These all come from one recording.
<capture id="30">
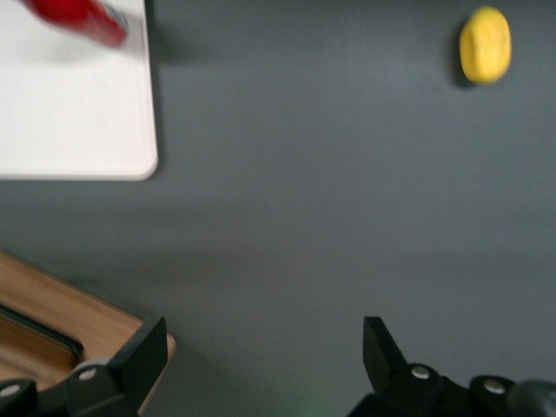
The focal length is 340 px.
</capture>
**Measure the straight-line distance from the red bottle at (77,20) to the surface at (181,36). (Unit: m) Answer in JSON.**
{"estimate_m": 0.130}

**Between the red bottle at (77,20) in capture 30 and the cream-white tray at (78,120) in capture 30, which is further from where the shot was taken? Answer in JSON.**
{"estimate": "cream-white tray"}

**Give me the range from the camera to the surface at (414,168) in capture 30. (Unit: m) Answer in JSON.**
{"estimate_m": 0.483}

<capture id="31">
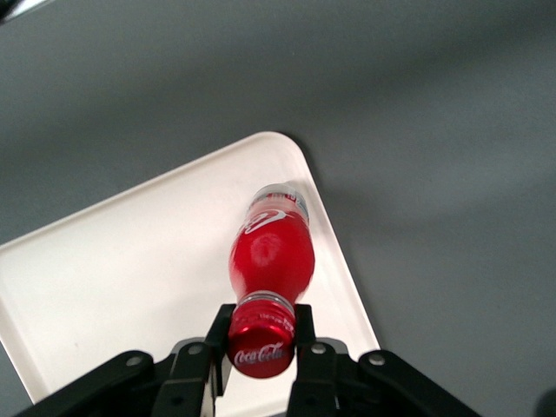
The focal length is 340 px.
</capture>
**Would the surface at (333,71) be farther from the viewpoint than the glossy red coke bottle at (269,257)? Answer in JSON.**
{"estimate": true}

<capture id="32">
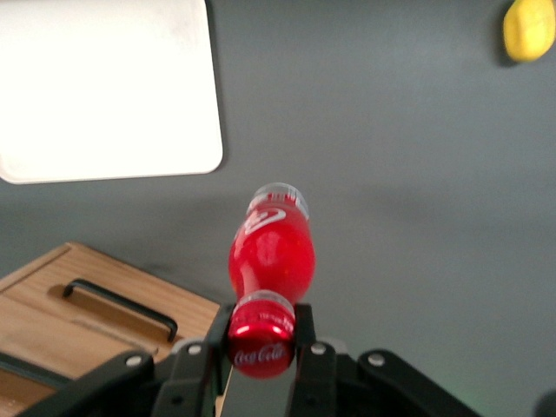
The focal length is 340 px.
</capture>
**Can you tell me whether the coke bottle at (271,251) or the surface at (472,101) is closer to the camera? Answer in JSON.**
{"estimate": "coke bottle at (271,251)"}

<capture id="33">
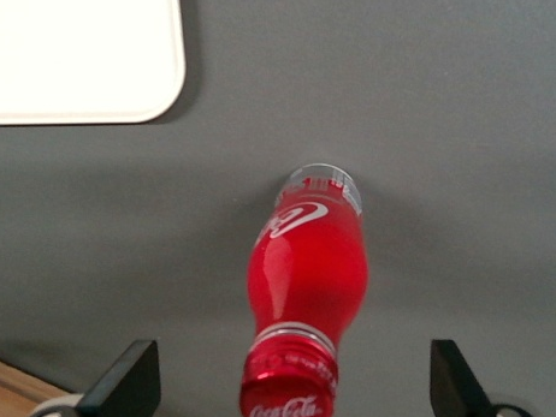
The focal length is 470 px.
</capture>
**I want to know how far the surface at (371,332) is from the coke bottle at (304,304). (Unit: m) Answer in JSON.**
{"estimate_m": 0.187}

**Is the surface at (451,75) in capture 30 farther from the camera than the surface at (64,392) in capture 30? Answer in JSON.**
{"estimate": true}

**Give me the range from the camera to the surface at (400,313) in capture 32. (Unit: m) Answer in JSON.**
{"estimate_m": 0.610}

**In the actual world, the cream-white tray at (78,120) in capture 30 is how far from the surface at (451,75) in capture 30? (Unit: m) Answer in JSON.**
{"estimate_m": 0.520}

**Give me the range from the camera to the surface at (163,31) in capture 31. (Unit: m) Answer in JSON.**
{"estimate_m": 0.302}

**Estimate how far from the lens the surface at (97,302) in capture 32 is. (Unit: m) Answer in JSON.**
{"estimate_m": 0.477}

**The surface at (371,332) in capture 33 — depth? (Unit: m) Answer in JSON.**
{"estimate_m": 0.323}

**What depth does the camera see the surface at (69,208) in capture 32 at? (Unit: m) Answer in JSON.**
{"estimate_m": 0.563}

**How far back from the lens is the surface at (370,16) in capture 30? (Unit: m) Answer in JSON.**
{"estimate_m": 0.432}

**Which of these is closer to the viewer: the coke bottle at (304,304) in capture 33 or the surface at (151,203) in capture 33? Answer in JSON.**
{"estimate": "coke bottle at (304,304) in capture 33"}

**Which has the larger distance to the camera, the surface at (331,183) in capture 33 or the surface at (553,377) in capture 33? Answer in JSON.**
{"estimate": "surface at (553,377) in capture 33"}

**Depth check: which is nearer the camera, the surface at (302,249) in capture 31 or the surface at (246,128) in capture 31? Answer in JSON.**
{"estimate": "surface at (302,249) in capture 31"}

